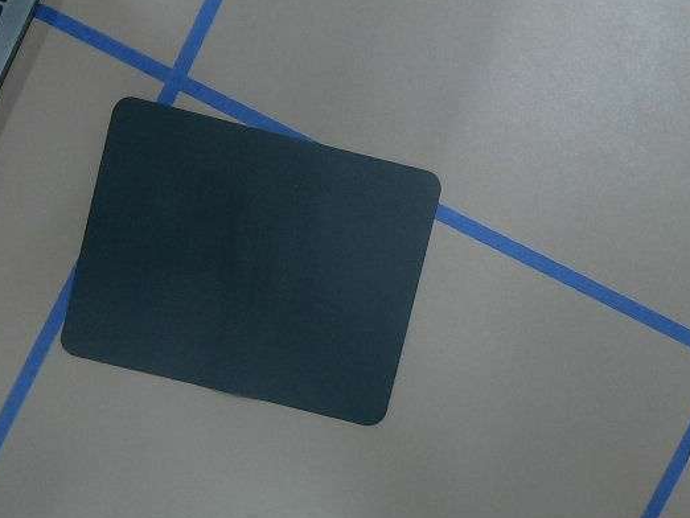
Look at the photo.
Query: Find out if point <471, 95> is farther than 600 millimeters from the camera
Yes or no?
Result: no
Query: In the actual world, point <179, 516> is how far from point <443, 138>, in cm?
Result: 30
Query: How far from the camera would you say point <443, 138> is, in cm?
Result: 39
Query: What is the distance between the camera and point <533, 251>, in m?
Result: 0.39
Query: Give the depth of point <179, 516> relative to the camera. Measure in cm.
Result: 39
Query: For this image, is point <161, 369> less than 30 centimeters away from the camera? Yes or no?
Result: no
